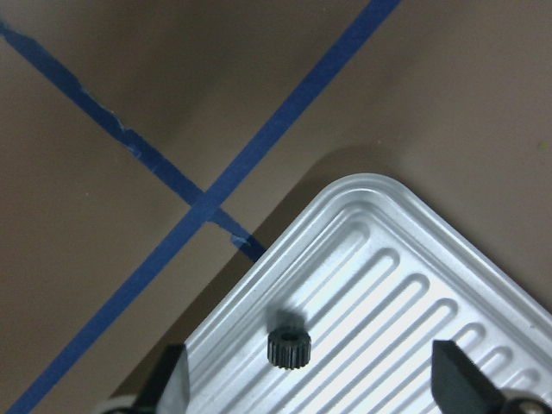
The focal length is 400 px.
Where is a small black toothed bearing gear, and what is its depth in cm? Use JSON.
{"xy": [288, 341], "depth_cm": 19.7}
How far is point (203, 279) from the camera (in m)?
0.205
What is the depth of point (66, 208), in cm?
20.1
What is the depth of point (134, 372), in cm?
21.8
